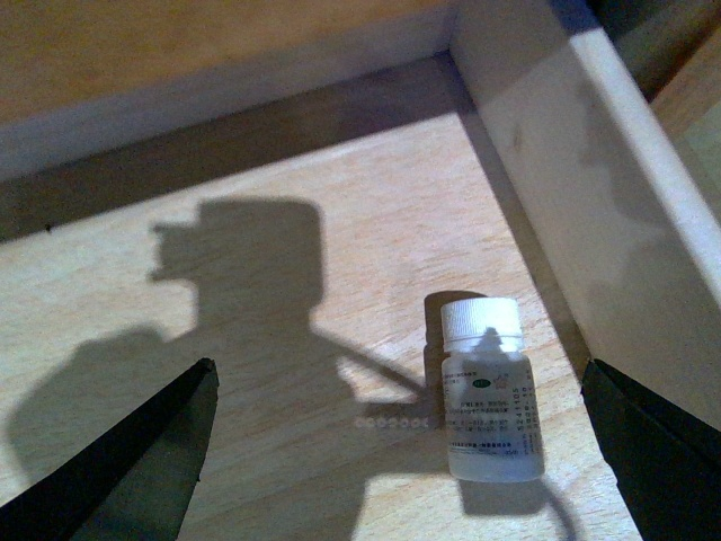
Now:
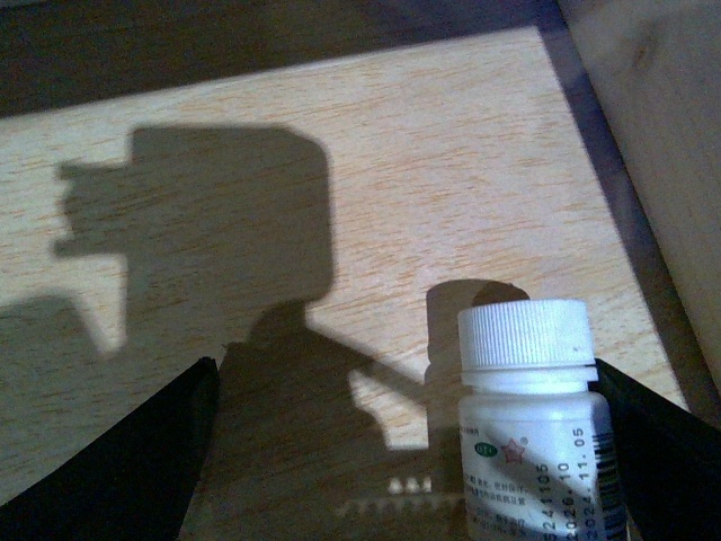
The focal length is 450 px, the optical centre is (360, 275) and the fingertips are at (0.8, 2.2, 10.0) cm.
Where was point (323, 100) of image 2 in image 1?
[319, 183]
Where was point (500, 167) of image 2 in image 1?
[437, 216]
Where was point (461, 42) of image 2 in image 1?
[408, 134]
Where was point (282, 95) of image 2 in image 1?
[292, 182]
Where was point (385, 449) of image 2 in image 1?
[368, 402]
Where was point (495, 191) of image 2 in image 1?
[434, 232]
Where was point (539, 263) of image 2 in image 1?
[466, 278]
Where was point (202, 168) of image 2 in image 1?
[244, 233]
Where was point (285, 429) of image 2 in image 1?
[305, 393]
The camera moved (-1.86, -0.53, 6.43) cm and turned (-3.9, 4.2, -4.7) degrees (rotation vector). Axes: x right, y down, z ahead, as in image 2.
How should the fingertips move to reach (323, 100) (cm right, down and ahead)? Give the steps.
In image 1: (319, 183)
Lens distortion: small
With the camera's turn undone = (319, 183) rotated by (3.9, -4.2, 4.7) degrees = (294, 145)
Disparity in y = 145 - 100 = 45 px
Pixels from centre = 145 - 275 = -130 px
Depth = (focal length · move down - pixels from centre · move ahead) / disparity = (450 · (-0.53) - (-130) · 6.43) / 45 = (-238.5 - (-835.9)) / 45 = 597.4 / 45 = 13.3 cm
Right of the camera = (x - centre x) · depth / focal length = (323 - 360) · 13.3 / 450 = -1.1 cm
Down from the camera = (y - centre y) · depth / focal length = (100 - 275) · 13.3 / 450 = -5.2 cm
From the fingertips = (right, down, depth) - fingertips = (-1.1, -5.2, 13.3) - (0.8, 2.2, 10.0) = (-1.9, -7.4, 3.3) cm
Between the fingers? no
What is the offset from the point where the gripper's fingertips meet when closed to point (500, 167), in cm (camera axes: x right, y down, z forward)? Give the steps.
In image 1: (437, 216)
Lens distortion: small
With the camera's turn undone = (437, 216) rotated by (3.9, -4.2, 4.7) degrees = (410, 191)
Disparity in x = 410 - 500 = -90 px
Pixels from centre = 410 - 360 = 50 px
Depth = (focal length · move right - pixels from centre · move ahead) / disparity = (450 · (-1.86) - 50 · 6.43) / (-90) = (-837 - 321.5) / (-90) = -1158.5 / (-90) = 12.9 cm
Right of the camera = (x - centre x) · depth / focal length = (500 - 360) · 12.9 / 450 = 4.0 cm
Down from the camera = (y - centre y) · depth / focal length = (167 - 275) · 12.9 / 450 = -3.1 cm
From the fingertips = (right, down, depth) - fingertips = (4.0, -3.1, 12.9) - (0.8, 2.2, 10.0) = (3.2, -5.3, 2.9) cm
Between the fingers? no
